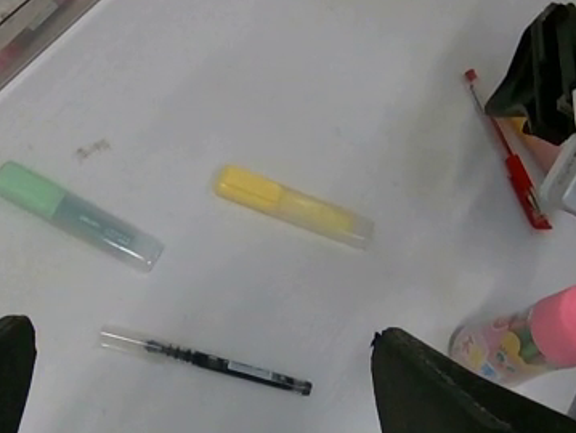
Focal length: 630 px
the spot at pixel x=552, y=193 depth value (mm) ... 359
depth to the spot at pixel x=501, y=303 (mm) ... 483
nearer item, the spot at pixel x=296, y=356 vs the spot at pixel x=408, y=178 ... spot at pixel x=296, y=356
